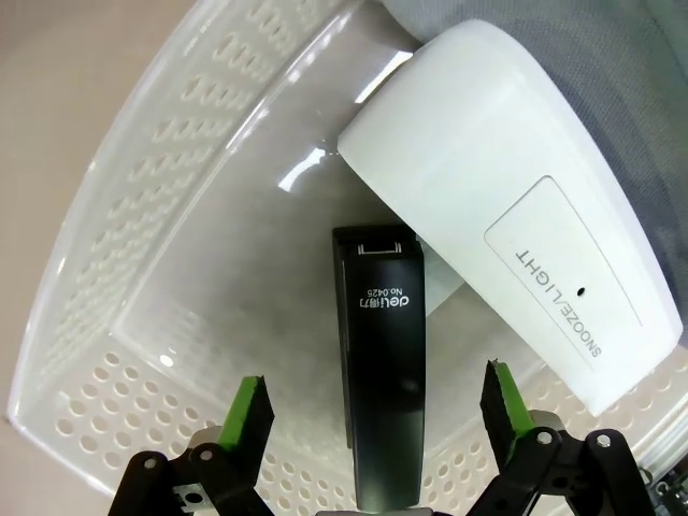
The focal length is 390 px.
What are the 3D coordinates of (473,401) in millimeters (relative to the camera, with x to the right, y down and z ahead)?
(70, 74, 194)

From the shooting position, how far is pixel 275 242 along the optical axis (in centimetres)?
15.9

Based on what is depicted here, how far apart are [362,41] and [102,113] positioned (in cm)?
11.2

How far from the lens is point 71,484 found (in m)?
0.223

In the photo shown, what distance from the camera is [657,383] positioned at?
0.415 ft

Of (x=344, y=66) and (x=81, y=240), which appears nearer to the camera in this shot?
(x=81, y=240)

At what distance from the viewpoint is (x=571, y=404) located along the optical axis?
15.8 centimetres

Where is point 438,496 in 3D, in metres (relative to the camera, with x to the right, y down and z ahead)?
(0.052, 0.129, 0.186)

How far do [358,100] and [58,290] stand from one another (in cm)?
12.2

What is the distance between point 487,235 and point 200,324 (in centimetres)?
13.4

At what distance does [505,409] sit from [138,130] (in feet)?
0.417

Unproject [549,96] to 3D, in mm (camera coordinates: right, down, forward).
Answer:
(48, -39, 76)

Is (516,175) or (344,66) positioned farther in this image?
(344,66)

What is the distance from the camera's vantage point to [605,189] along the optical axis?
85mm

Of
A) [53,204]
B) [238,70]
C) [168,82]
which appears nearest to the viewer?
[168,82]

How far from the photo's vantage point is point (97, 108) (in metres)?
0.135

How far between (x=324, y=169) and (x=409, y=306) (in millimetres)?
62

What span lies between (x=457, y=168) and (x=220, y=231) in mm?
106

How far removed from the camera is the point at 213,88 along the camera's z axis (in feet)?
0.314

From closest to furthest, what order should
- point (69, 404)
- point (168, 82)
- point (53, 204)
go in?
point (168, 82) → point (69, 404) → point (53, 204)

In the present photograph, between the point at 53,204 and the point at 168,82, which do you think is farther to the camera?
the point at 53,204

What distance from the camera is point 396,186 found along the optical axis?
90mm

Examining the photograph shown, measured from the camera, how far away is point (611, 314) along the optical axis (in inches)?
3.89
